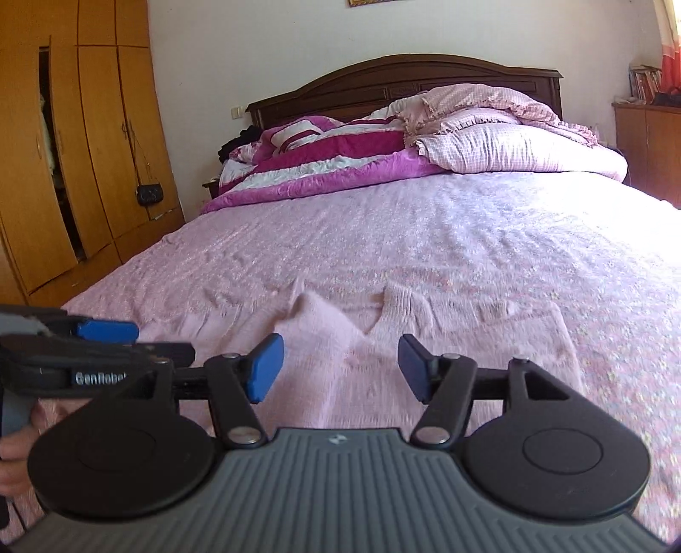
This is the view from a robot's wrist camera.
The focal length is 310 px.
[INFO] the point at (435, 69) depth estimate: 162 cm.
[INFO] nearer to lens (the point at (487, 233) / the point at (399, 153)): The point at (487, 233).
[INFO] the point at (534, 236) z distance from camera: 47 cm.
[INFO] camera range to the point at (519, 422): 5 cm.
[INFO] line length the point at (435, 69) to the point at (477, 100): 75 cm.
